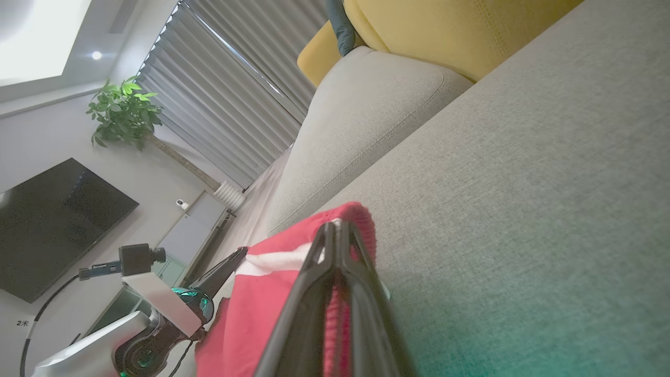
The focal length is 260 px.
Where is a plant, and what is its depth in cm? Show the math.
Location: (123, 110)
Opposite edges: (86, 113), (160, 113)
Size in the image = 160 - 86 = 74 px
Physical size ~ 77.6 cm
Distance from the camera = focal length * physical size / size in the image = 260 * 77.6 / 74 = 272.6 cm
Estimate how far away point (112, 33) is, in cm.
279.8
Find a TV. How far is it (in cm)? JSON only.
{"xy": [53, 225], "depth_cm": 194.9}
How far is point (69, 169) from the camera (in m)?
2.274
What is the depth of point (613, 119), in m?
0.123
